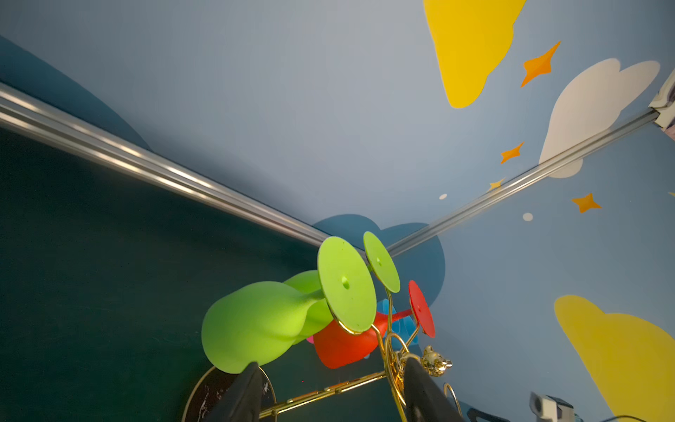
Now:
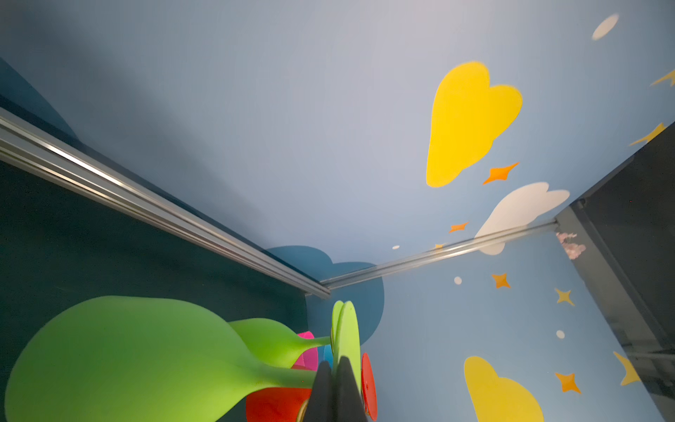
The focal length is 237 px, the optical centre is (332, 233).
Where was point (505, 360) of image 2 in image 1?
[610, 292]
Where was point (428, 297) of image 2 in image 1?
[495, 243]
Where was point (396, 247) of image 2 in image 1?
[443, 196]
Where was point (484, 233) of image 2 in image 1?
[552, 154]
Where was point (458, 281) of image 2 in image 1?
[528, 217]
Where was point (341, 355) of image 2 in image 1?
moved
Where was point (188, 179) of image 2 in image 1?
[232, 164]
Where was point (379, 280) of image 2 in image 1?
[435, 239]
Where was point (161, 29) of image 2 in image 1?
[181, 32]
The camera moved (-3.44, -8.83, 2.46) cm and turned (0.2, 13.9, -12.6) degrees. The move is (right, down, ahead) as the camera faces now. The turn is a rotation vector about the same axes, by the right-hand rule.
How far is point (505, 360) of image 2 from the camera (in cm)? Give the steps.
In image 1: (610, 292)
Lens distortion: small, but non-square pixels can throw off triangulation
Depth by eye ≈ 74.3 cm
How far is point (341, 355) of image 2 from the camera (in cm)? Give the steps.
In image 1: it moved, so can't triangulate
Depth by eye ≈ 9.8 cm
